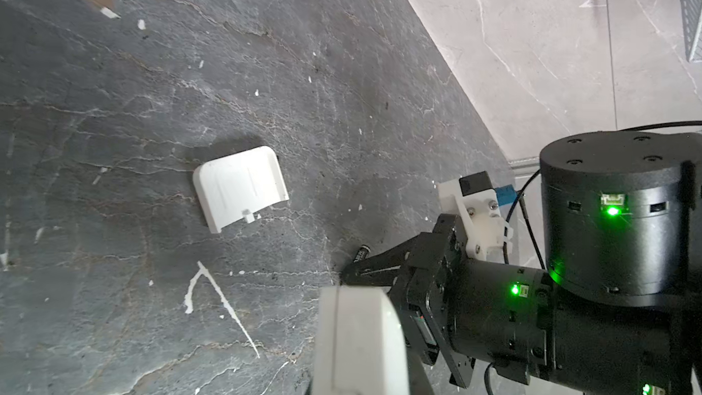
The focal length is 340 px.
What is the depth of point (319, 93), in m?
0.290
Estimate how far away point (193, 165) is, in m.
0.195
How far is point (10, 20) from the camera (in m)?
0.139
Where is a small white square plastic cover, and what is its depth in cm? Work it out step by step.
Location: (240, 184)
Edges: (199, 202), (281, 174)
Span in the image = √((281 − 199)² + (202 − 174)²) = 87 px
Physical span ≈ 5.5 cm
Distance from the camera = focal length × physical span ÷ span in the image = 340 × 5.5 ÷ 87 = 21.5 cm
